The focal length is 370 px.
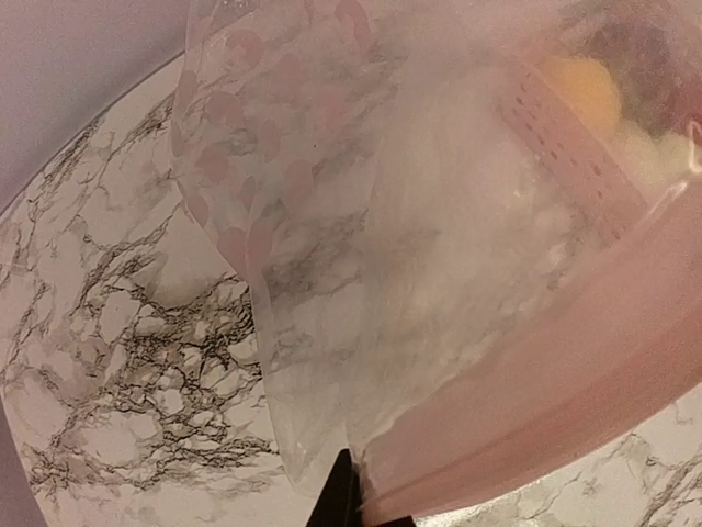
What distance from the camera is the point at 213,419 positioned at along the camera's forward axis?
0.864ft

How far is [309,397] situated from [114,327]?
197mm

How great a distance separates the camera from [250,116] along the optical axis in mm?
308

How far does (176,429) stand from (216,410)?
47 mm

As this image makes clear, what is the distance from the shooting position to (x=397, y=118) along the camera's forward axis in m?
0.28

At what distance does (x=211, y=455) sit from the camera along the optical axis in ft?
0.85

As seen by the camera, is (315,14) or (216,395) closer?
(216,395)

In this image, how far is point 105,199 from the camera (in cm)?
31.7

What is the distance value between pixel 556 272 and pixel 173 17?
460 mm

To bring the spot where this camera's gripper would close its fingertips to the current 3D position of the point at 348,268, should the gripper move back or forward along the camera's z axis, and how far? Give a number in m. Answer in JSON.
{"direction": "forward", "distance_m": 0.179}

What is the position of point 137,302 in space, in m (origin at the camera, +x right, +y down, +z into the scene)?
(-0.197, 0.028, 0.290)

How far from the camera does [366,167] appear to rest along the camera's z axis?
0.28 metres

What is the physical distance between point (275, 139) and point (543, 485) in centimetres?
35.3

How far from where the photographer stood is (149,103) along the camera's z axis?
1.086 ft

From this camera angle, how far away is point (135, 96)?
338 mm

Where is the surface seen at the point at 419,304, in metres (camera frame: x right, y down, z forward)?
(0.044, 0.024, 0.262)

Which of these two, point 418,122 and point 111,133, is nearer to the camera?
point 418,122

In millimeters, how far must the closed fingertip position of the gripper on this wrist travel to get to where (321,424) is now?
172

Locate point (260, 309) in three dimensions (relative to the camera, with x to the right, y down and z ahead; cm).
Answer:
(-7.4, 2.9, 27.4)

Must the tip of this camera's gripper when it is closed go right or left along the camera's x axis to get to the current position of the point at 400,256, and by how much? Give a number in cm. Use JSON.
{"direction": "right", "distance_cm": 3.0}

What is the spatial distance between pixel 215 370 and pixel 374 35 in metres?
0.32

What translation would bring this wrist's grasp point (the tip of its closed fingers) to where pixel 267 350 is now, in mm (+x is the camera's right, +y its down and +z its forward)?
(-69, 7, 174)

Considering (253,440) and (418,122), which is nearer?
(253,440)

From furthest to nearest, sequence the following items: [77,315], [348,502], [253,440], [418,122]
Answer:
[77,315] > [418,122] > [253,440] > [348,502]

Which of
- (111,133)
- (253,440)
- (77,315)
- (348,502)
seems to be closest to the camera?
(348,502)

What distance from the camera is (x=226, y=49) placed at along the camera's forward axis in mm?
326

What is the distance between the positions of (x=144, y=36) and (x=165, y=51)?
0.03 m
